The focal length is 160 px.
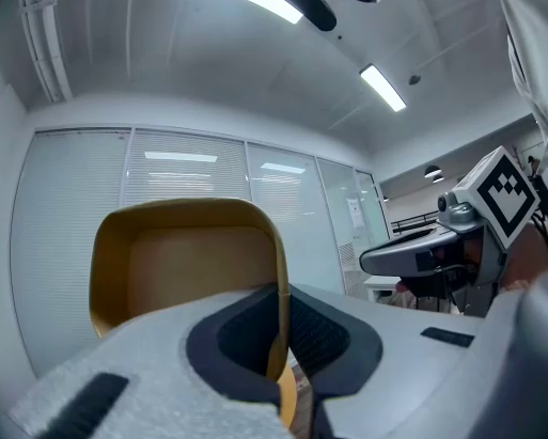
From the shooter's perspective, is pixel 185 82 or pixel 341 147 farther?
pixel 341 147

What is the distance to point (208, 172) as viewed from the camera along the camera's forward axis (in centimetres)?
126.1

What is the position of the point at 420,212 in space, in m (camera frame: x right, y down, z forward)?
(5.275, -0.171, 4.627)

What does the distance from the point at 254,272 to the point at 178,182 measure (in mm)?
1262

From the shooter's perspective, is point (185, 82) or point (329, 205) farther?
point (329, 205)

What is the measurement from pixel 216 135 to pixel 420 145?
137.88 inches

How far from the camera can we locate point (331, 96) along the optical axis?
86.69 inches

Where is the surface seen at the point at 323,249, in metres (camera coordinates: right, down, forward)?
(0.558, 0.347, 1.794)

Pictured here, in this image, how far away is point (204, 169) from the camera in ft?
4.09

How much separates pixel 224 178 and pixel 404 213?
6565mm

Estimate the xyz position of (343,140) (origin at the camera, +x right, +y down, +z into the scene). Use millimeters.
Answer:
(1306, -1473, 2671)

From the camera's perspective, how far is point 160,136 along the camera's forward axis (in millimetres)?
1069

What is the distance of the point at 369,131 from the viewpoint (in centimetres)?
305.4

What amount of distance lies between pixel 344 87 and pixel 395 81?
0.92 meters

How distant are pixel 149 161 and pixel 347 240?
7.675 ft

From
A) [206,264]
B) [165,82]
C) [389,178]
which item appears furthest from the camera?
[389,178]

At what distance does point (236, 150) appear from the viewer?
4.752 feet

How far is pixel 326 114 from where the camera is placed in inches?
101.18

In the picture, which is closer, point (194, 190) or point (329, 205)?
point (194, 190)

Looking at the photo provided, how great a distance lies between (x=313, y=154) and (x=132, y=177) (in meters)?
2.00

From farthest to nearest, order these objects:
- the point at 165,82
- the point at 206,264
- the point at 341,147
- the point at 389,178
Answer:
1. the point at 389,178
2. the point at 341,147
3. the point at 165,82
4. the point at 206,264

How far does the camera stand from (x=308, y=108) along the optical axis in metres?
2.28

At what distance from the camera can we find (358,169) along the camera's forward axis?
2710mm
